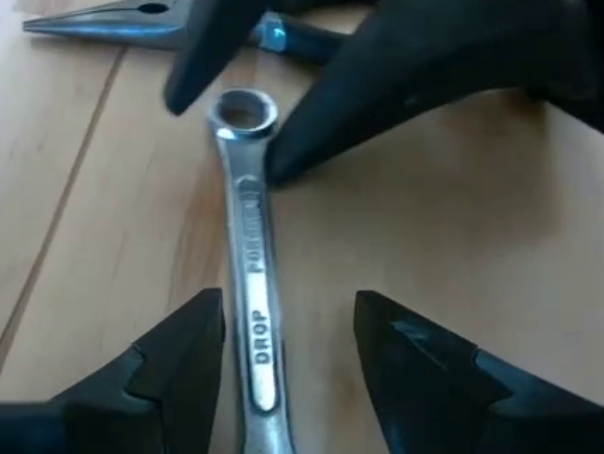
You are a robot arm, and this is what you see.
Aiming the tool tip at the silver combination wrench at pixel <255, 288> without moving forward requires one centimetre left and one centimetre up.
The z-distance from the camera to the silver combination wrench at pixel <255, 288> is ten centimetres.
